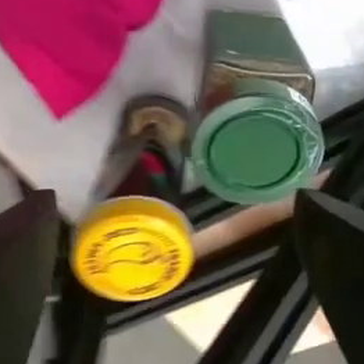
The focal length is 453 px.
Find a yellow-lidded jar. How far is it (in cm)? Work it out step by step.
Pixel: (131, 247)
Endpoints: (68, 252), (192, 244)
Size in pixels = sqrt((192 - 68)^2 + (252 - 244)^2) = 124 px
Physical size: about 5.2 cm
Distance from the camera = focal length * physical size / size in pixels = 453 * 5.2 / 124 = 19.0 cm
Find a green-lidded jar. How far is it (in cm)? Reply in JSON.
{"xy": [256, 143], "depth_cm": 15.2}
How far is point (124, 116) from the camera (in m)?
0.268
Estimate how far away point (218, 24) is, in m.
0.217
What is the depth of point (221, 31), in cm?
20.7
